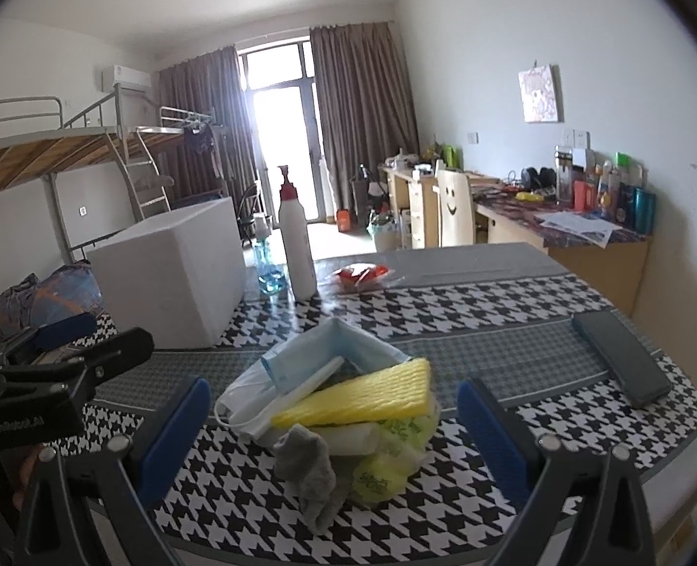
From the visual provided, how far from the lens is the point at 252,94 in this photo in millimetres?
3236

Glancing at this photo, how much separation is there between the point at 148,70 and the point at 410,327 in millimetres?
4601

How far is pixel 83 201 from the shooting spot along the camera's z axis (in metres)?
1.934

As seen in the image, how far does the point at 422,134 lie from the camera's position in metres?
3.224

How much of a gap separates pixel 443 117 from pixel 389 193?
0.990 meters

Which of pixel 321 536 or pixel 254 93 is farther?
pixel 254 93

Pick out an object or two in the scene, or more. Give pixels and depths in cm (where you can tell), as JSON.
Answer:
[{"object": "yellow foam sleeve", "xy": [361, 397], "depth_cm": 18.8}, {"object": "houndstooth tablecloth", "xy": [479, 312], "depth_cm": 35.8}, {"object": "dark phone", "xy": [620, 357]}, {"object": "grey sock", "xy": [312, 470], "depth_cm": 13.9}, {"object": "yellow-green plastic bag", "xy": [391, 460], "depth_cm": 15.7}]

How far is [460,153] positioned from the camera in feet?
7.467

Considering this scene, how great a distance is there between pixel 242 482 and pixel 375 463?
0.106 m

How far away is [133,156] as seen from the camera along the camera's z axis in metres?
2.531

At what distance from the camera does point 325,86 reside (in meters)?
3.145

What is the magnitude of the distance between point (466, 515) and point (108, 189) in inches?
141.57

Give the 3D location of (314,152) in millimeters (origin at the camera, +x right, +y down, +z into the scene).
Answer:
(-430, -1709, 3645)

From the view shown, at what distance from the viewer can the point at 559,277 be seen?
417 mm

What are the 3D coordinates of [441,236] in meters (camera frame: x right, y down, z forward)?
(0.465, -0.235, 1.434)

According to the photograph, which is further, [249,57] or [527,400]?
[249,57]

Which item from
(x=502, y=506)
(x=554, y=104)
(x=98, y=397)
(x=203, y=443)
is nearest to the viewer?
(x=502, y=506)

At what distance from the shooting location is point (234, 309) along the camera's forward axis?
42.5 centimetres
